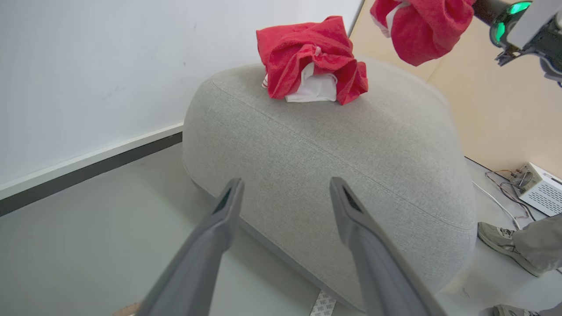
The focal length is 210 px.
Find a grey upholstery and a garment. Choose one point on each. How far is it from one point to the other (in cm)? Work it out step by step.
Grey upholstery: pixel (379, 141), depth: about 34.1 cm
Garment: pixel (295, 45), depth: about 31.3 cm
Offset in the image plane: about 19.5 cm
Depth offset = 34.1 - 31.3 = 2.8 cm
Total distance = sqrt(offset in the image plane^2 + depth offset^2) = sqrt(19.5^2 + 2.8^2) = 19.7 cm
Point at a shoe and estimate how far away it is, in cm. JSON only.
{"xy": [494, 236], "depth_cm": 75.7}
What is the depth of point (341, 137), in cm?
33.4
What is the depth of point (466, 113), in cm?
126.3
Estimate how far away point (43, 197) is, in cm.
45.0
